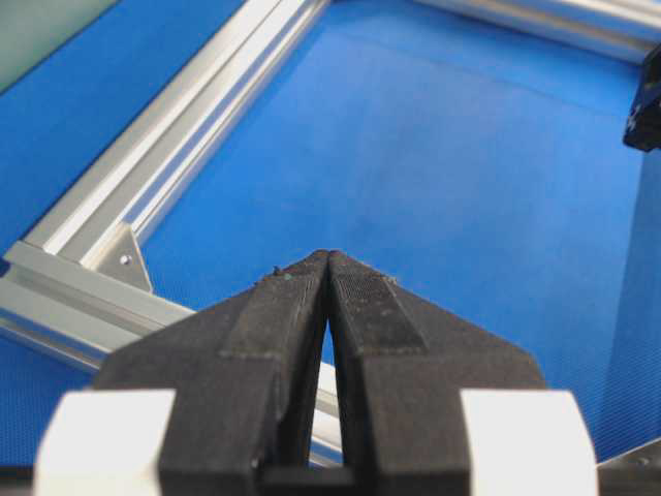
Could you estimate how far the corner bracket @ 130,258 is from the camera? Roughly is fine.
Answer:
291 millimeters
What's the straight distance from the point at 153,279 over to the point at 79,191? Roughly is fine.
Answer:
58 millimeters
The corner bracket @ 130,258 from the frame rail @ 175,125, distance? Roughly is fine.
Answer:
78 millimeters
How far back from the lens is the frame rail @ 175,125? Roughly is fine.
Answer:
331 millimeters
Now determine: the point at 483,247 or the point at 310,104, which is farther from the camera?
Answer:
the point at 310,104
Is the point at 153,279 nearer than 600 millimeters to the camera or not?
Answer:
yes
